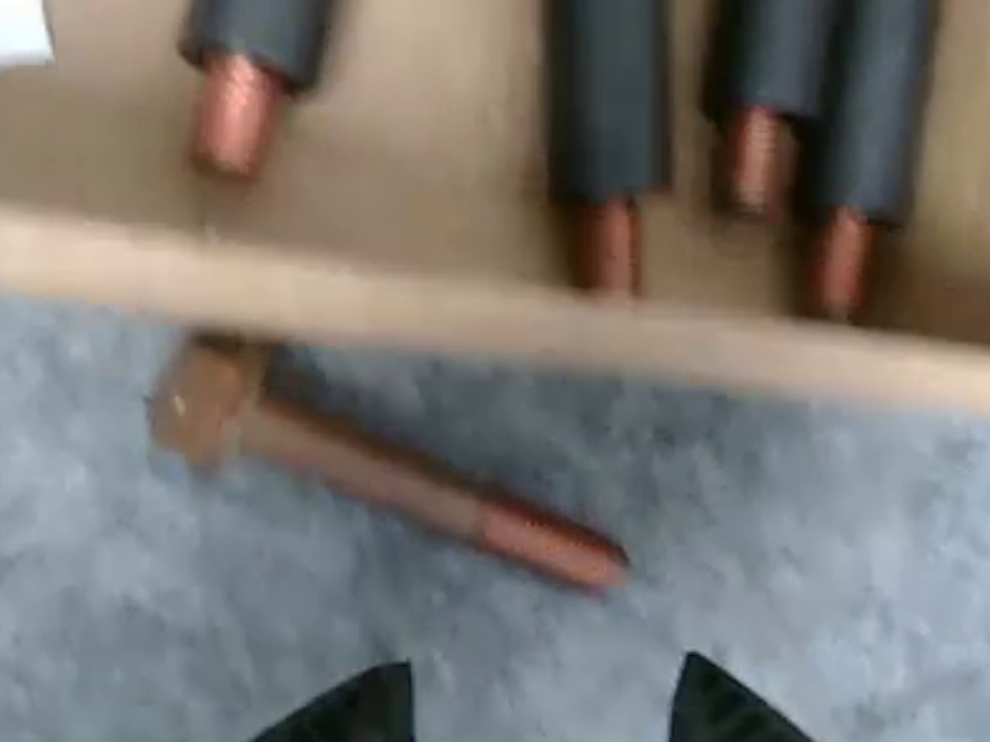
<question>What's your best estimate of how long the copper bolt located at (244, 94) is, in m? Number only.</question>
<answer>0.014</answer>
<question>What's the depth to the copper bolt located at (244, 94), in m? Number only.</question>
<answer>0.141</answer>
